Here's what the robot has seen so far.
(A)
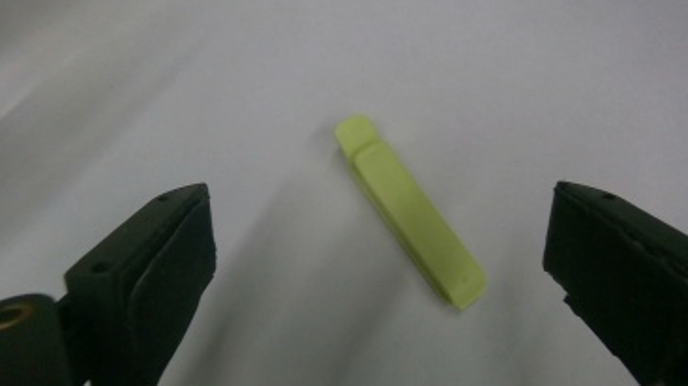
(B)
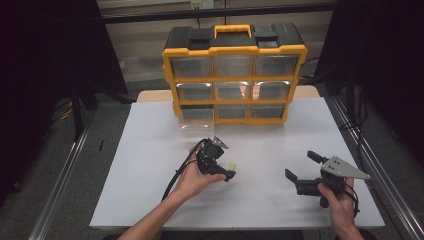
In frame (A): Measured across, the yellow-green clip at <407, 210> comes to 1.5 centimetres.
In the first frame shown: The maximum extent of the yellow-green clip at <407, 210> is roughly 6.9 centimetres.
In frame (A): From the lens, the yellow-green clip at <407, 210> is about 12.5 centimetres away.
